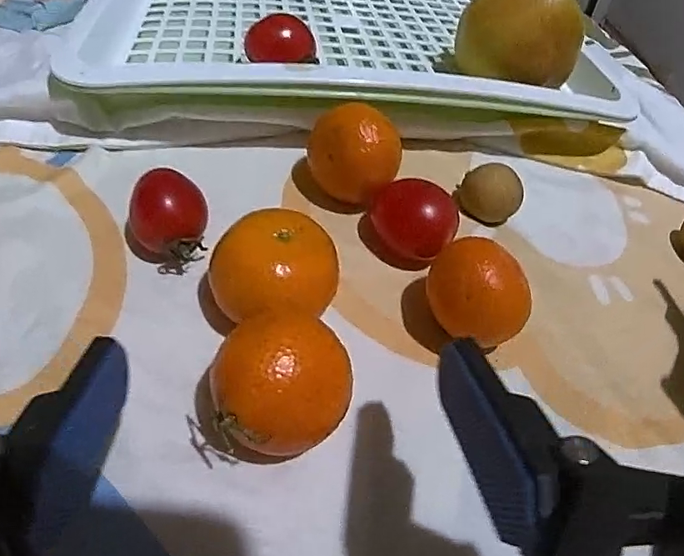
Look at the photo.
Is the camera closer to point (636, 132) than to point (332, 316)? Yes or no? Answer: no
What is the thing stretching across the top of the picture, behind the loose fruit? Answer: A white plastic tray with holes
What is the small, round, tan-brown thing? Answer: A small brown fruit, perhaps a longan
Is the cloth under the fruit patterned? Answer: Yes, the cloth has a pattern on it.
